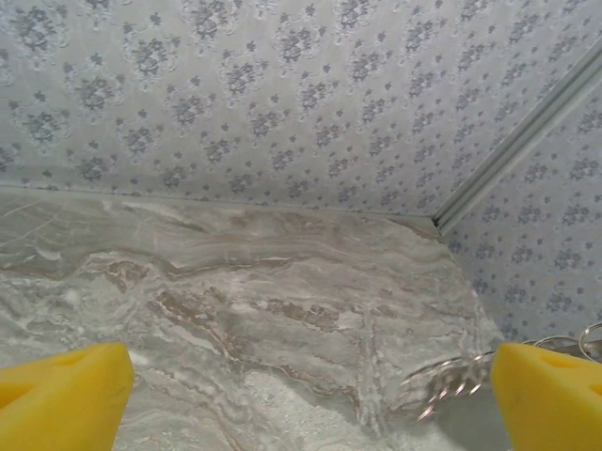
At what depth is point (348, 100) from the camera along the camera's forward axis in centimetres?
58.9

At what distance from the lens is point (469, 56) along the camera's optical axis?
590 millimetres

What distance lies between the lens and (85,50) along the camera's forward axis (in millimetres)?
425

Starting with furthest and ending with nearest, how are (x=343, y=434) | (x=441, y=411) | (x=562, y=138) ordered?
(x=562, y=138)
(x=441, y=411)
(x=343, y=434)

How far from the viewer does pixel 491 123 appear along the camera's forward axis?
734 mm

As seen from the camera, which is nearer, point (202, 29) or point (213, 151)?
point (202, 29)

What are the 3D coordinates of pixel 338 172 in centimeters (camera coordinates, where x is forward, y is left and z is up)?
(71.6, -6.3, 10.4)

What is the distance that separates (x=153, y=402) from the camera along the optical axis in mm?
413

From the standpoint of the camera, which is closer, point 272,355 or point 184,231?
point 272,355

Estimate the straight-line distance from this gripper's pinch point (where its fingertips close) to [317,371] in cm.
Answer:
46.0

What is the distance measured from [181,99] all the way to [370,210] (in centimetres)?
48.9

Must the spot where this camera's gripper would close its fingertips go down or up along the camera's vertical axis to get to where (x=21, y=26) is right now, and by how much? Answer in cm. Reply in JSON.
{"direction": "up", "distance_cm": 24.8}

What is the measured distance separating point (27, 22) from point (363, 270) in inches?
23.20

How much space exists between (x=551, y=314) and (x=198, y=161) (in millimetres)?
731

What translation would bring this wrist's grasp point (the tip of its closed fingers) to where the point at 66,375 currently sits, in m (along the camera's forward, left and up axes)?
(-0.020, 0.049, 0.005)

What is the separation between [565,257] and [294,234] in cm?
52.6

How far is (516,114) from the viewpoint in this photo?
28.90 inches

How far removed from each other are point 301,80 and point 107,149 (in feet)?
0.983

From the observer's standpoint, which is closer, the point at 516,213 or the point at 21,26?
the point at 21,26

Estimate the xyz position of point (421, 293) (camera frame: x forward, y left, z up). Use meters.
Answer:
(0.717, -0.226, -0.131)

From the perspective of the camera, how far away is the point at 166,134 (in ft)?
1.777

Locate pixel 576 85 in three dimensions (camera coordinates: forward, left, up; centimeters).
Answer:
(68.0, -50.5, 26.2)

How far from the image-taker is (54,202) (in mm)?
525

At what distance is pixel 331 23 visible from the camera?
485 millimetres

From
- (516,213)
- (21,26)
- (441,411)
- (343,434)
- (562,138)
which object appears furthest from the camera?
(516,213)

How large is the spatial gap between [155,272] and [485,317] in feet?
2.082

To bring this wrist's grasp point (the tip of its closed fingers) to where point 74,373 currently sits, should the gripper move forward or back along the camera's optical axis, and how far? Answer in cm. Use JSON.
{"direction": "back", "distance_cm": 1.8}
